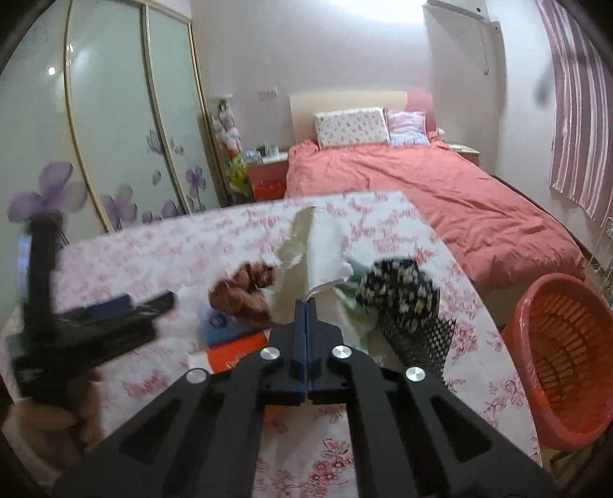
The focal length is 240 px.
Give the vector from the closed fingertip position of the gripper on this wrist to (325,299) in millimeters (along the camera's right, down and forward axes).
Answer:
(15, 3, 59)

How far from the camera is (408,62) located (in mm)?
1679

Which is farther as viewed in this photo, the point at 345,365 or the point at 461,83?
the point at 461,83

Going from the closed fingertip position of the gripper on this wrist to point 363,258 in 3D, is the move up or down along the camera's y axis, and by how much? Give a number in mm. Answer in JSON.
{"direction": "up", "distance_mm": 27}

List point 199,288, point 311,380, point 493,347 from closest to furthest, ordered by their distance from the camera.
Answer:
point 311,380
point 493,347
point 199,288

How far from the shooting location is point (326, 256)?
15.0 centimetres

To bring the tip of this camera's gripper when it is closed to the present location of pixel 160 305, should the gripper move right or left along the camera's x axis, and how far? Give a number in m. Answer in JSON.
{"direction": "left", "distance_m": 0.124}

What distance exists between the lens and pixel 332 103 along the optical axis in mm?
1937

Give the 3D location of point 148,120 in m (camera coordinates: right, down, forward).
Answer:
(-1.108, -0.927, 1.213)

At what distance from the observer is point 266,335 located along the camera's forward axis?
0.194m

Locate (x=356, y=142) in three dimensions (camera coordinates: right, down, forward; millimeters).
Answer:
(465, -972, 1924)

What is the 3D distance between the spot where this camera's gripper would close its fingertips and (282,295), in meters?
0.028

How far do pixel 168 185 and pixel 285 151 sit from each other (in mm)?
1215

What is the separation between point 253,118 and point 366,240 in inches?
90.26

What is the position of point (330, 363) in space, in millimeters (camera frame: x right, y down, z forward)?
(9, 41, 79)

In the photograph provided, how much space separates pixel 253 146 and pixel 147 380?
245.4 centimetres

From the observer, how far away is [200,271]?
329 mm

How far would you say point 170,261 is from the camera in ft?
1.194

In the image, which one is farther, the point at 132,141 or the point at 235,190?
the point at 235,190

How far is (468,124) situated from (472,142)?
0.240 meters

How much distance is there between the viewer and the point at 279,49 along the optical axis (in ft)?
5.499

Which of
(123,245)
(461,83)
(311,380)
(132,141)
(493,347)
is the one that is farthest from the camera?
(461,83)

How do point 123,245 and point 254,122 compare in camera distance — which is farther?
point 254,122

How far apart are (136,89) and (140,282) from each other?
62.32 inches

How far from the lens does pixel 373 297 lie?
0.201 m

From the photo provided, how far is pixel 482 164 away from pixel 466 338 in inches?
125.44

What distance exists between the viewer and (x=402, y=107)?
1.904 meters
